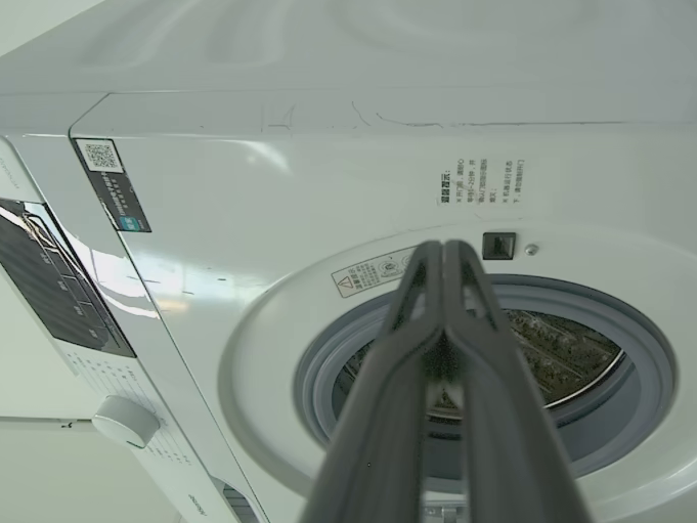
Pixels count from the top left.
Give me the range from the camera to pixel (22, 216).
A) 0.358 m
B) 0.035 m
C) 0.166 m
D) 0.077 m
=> A
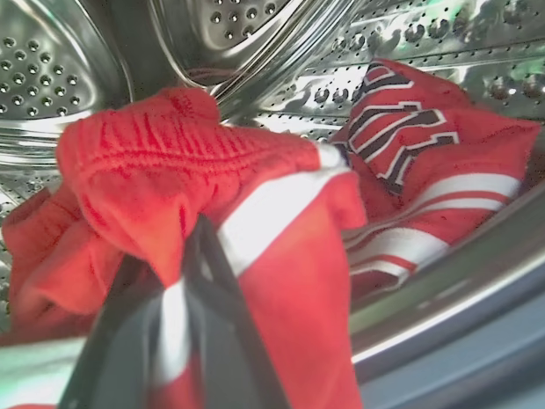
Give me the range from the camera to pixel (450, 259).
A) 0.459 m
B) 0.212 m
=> B
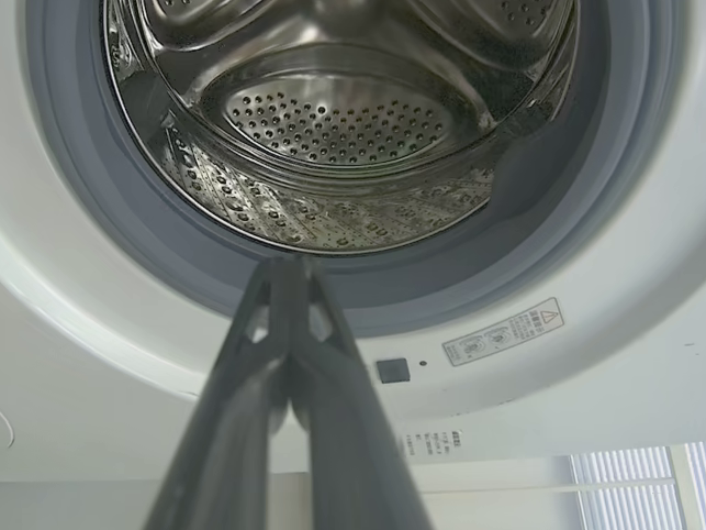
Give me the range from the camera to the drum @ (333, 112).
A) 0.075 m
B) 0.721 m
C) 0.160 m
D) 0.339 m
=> B
